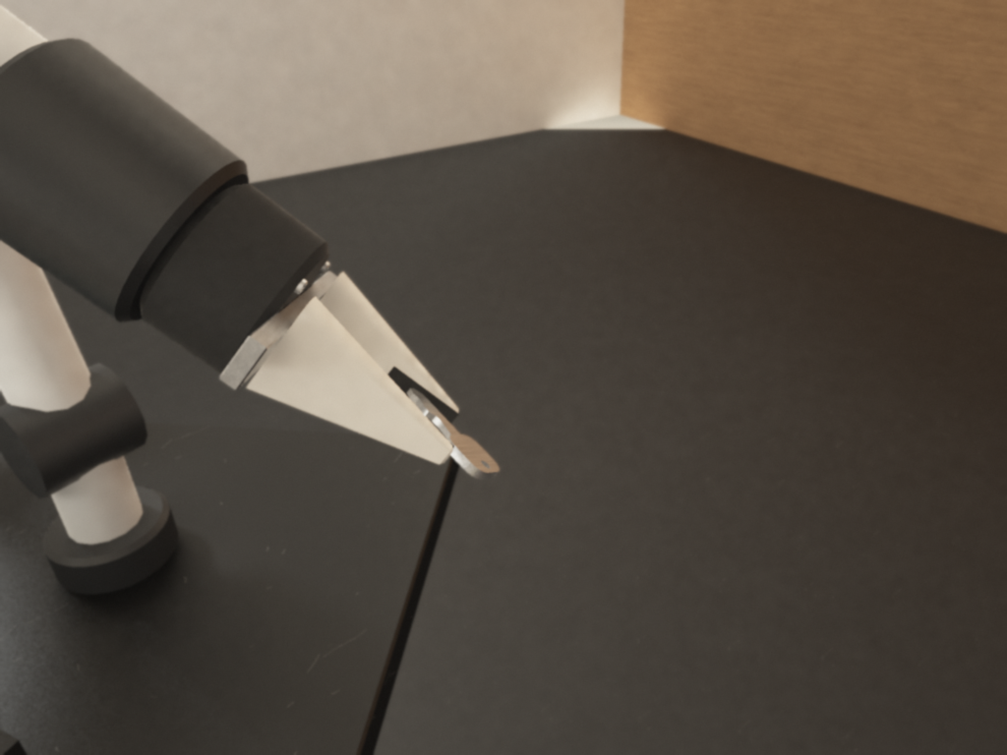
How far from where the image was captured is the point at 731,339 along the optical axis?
227.3cm

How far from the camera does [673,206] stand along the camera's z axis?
3.246 meters

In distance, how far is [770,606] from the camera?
1.425 meters

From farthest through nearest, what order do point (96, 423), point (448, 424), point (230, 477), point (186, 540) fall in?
point (230, 477) > point (186, 540) > point (96, 423) > point (448, 424)

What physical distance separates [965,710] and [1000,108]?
2379 millimetres

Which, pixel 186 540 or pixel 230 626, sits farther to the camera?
pixel 186 540

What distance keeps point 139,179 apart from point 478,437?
1.694 meters

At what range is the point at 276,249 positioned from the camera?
236 millimetres

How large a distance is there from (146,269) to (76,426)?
339mm

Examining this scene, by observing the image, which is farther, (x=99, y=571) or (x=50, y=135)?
(x=99, y=571)

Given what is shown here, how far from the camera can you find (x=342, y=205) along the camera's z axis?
3402 millimetres

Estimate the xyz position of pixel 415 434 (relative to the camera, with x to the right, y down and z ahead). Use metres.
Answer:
(-0.028, 0.018, 0.249)

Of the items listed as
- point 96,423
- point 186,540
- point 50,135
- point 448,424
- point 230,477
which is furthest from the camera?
point 230,477

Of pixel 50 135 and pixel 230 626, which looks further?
pixel 230 626

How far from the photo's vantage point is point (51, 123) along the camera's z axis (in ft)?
0.702

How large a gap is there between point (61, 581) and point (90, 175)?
1.472 ft

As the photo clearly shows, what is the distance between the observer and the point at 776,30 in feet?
11.496

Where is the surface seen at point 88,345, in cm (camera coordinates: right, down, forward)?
(-126.4, -9.7, 238.0)

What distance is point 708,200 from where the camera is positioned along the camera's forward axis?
330.3 centimetres

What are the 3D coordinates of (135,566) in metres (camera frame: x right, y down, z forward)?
(-0.264, 0.136, 0.559)

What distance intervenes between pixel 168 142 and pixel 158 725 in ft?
1.264

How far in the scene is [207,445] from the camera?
714 millimetres

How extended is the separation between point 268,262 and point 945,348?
2.353 m
